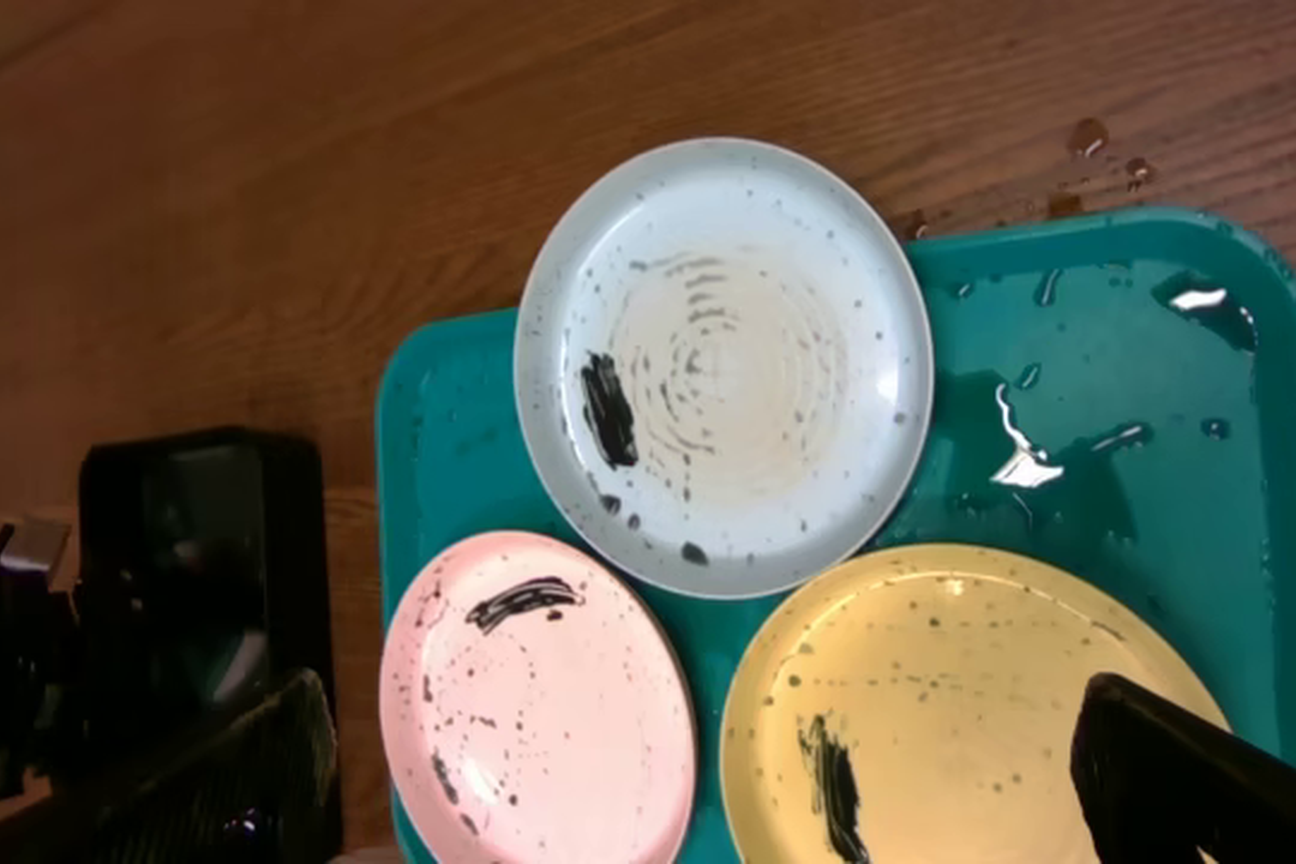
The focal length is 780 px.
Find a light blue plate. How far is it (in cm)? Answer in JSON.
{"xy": [728, 361], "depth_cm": 33.1}
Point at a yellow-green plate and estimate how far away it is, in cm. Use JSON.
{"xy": [970, 706], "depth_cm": 29.5}
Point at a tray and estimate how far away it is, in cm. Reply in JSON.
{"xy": [1138, 483], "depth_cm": 27.5}
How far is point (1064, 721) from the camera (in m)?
0.28
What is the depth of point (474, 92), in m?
0.42
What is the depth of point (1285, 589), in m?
0.25
